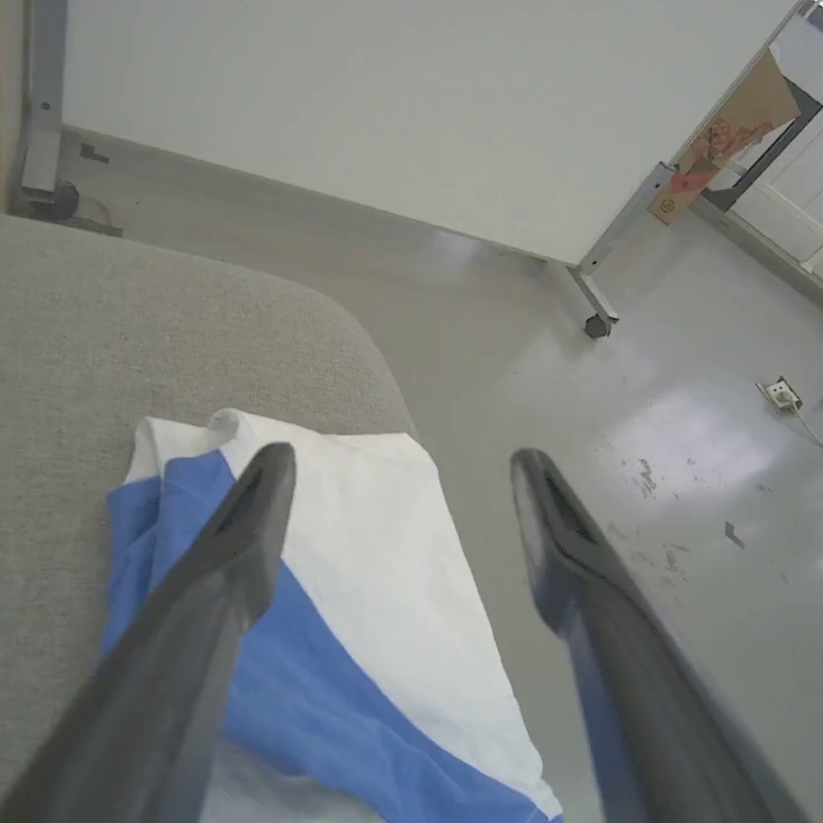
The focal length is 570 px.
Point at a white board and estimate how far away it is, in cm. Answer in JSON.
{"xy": [481, 116], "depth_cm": 103.5}
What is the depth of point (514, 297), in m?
1.38
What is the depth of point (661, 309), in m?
1.77
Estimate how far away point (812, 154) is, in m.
2.48
